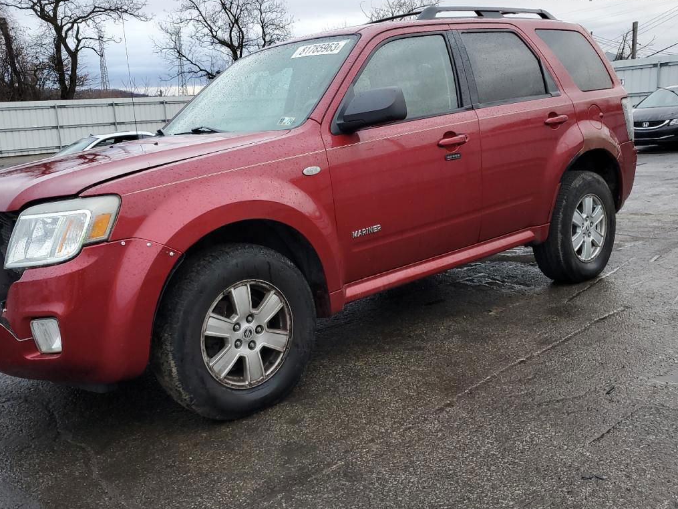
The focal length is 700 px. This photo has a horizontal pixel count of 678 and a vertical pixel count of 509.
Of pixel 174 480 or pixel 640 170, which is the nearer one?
pixel 174 480

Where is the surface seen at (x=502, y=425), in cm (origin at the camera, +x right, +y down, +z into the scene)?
(72, 75, 315)

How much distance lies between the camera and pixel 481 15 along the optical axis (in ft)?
15.8

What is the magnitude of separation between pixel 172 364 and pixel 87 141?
11.8 meters

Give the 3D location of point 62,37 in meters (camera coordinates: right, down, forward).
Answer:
(-15.08, -11.84, 37.75)

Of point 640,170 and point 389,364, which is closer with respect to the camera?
point 389,364

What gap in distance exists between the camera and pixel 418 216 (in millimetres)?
3987

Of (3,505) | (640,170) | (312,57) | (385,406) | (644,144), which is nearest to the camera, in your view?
(3,505)

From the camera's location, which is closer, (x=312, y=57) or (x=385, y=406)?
(x=385, y=406)

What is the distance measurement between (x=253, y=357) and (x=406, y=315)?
1800 millimetres

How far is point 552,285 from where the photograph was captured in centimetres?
538

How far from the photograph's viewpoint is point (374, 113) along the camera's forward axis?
346 centimetres

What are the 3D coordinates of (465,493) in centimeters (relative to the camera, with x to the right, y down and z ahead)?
(47, 88, 262)

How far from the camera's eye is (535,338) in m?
4.24

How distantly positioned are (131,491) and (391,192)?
1998 millimetres

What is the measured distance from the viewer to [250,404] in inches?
129

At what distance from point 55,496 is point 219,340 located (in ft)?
3.07

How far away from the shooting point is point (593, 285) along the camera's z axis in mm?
5319

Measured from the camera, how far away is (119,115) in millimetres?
33796

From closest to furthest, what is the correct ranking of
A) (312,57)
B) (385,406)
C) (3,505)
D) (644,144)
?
(3,505) → (385,406) → (312,57) → (644,144)

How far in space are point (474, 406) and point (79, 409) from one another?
6.53ft

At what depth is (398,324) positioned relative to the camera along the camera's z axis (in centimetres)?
468

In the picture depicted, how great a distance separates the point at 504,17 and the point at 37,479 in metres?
4.07
